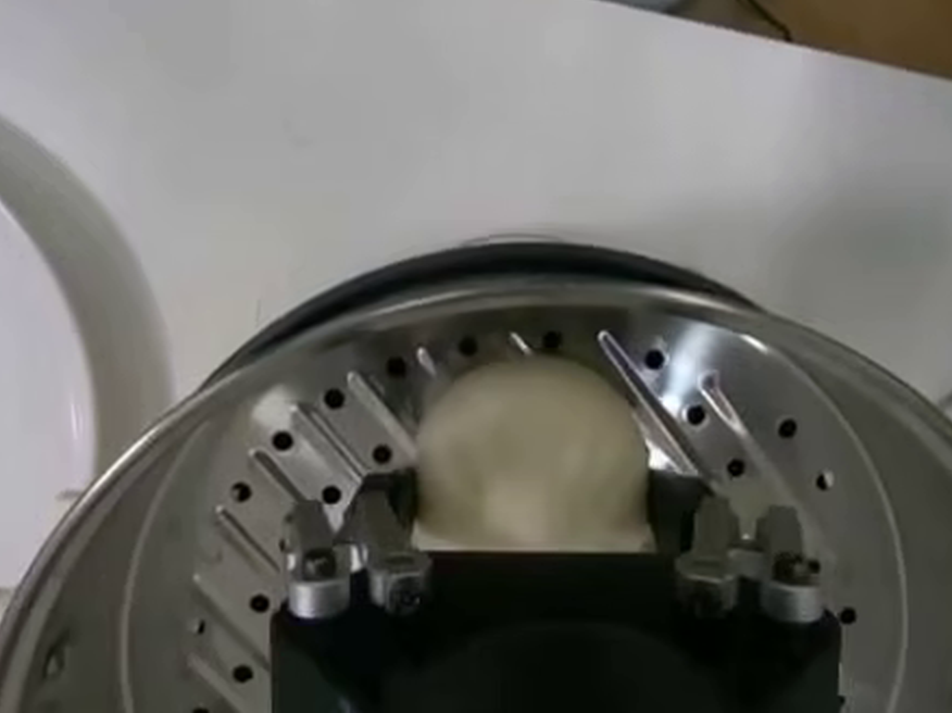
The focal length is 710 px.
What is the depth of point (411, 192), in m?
0.368
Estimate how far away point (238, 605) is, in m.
0.250
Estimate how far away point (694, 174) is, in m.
0.377
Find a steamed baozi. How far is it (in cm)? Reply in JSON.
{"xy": [529, 453], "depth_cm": 22.1}
